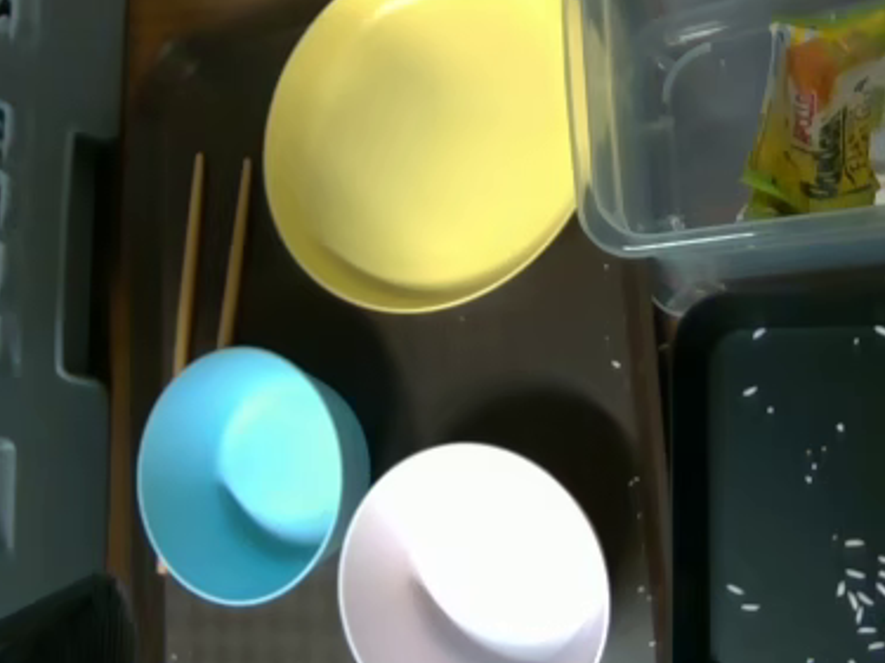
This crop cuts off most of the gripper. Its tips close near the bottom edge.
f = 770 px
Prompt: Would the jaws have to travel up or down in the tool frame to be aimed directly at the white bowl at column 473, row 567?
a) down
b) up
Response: a

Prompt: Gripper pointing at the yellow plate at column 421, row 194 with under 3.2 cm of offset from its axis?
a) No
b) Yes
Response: a

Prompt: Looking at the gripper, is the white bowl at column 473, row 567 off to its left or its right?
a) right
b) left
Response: b

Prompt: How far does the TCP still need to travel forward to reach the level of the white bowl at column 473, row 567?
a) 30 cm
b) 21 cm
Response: b

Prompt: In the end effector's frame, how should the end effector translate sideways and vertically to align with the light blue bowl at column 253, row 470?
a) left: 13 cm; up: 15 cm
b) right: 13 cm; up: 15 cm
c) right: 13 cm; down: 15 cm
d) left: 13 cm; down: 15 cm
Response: d

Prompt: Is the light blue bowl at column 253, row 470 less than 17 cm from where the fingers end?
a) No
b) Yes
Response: a

